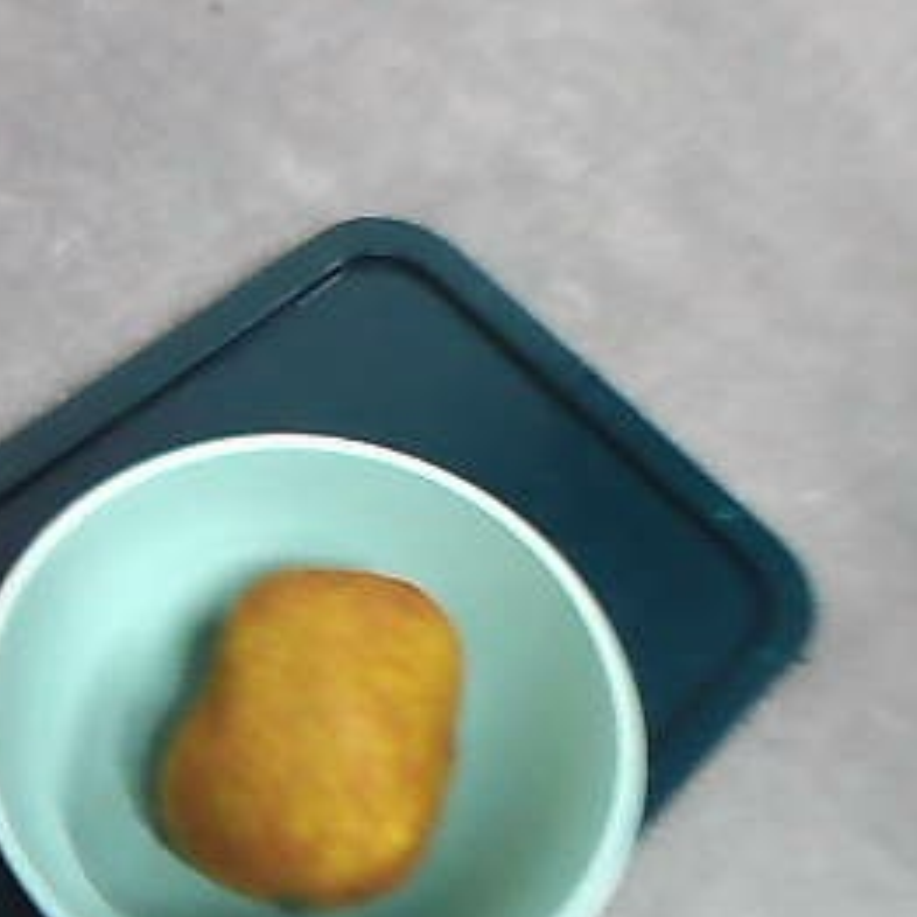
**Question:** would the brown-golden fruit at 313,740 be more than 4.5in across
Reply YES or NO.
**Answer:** NO

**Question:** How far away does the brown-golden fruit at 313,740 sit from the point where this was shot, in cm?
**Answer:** 30.4cm

